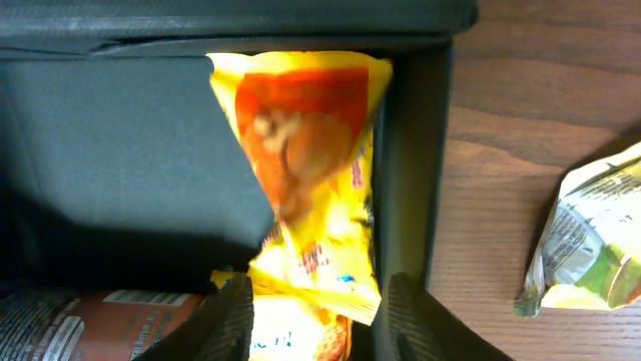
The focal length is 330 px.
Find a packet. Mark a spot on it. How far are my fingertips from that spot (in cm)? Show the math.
Where the fingertips would meet: at (316, 298), depth ≈ 9.5 cm
Packet: at (584, 272), depth ≈ 14.1 cm
Forward = object depth - fingertip depth = 14.1 - 9.5 = 4.6 cm
Right of the fingertips ≈ 11.7 cm
Down from the fingertips ≈ 0.6 cm
Distance = √(forward² + right² + down²) = √(4.6² + 11.7² + 0.6²) = 12.6 cm
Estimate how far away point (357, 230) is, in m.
0.134
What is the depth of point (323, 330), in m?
0.154
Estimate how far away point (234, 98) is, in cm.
11.7
